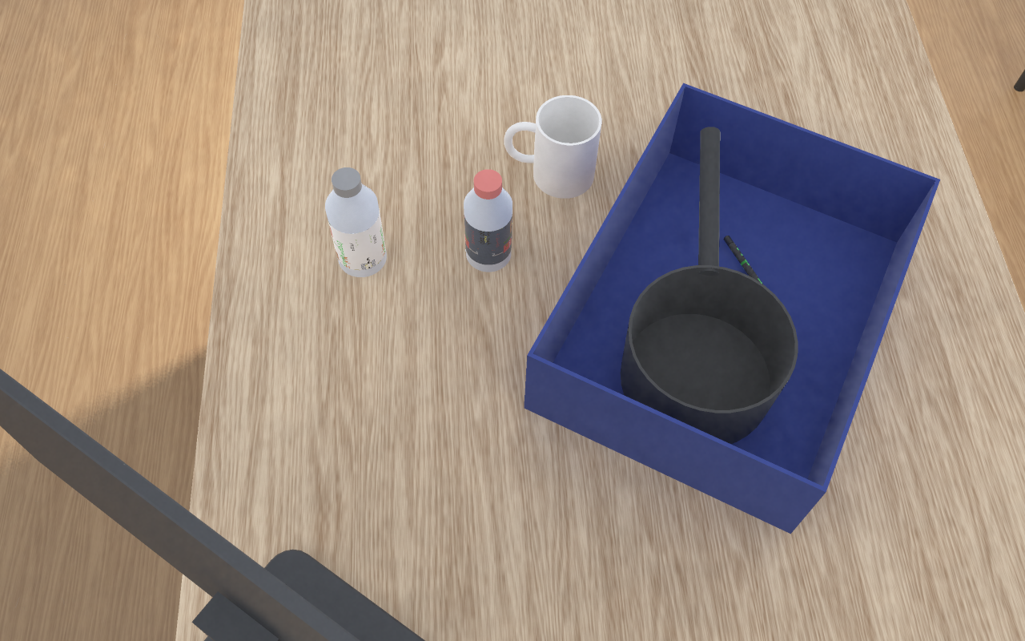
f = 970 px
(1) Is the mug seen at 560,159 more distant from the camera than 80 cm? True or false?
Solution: true
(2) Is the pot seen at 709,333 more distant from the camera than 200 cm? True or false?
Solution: false
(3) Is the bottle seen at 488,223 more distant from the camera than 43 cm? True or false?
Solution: true
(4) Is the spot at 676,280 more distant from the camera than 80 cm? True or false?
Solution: true
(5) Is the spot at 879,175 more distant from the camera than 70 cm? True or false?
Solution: true
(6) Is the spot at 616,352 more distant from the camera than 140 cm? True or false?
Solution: false
